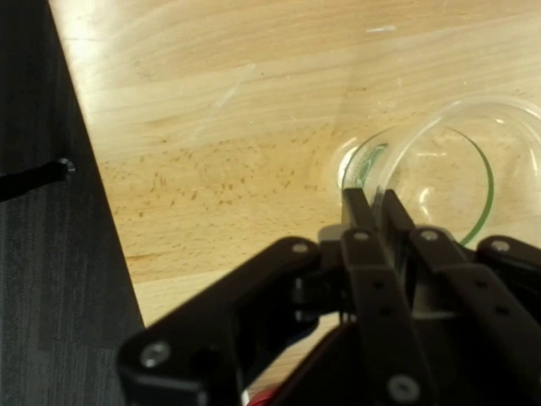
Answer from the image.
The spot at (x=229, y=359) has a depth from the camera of 86 mm.
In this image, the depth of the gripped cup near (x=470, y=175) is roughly 258 mm.
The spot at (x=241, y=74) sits 256 mm from the camera.
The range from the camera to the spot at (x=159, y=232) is 285 mm.
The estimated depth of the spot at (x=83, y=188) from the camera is 1206 mm.
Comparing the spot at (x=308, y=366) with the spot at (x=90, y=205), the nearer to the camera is the spot at (x=308, y=366).
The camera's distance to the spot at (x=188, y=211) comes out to 280 mm.
